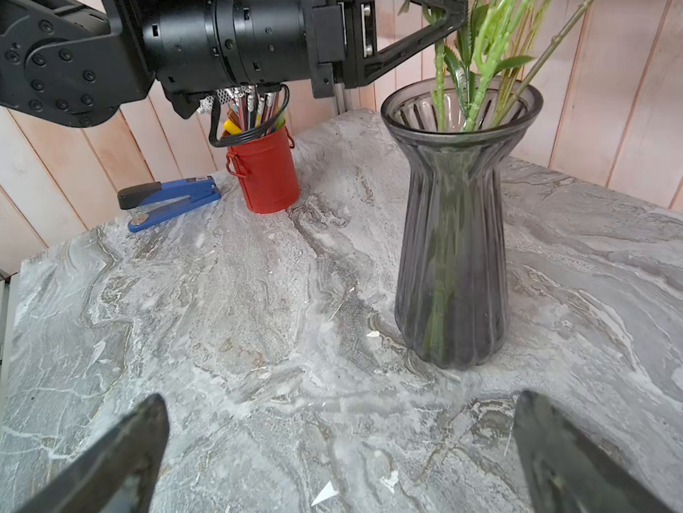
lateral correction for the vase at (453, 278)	right
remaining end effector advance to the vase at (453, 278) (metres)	0.162
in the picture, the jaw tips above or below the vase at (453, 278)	below
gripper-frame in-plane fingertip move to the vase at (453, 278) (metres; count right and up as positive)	[0.083, -0.078]
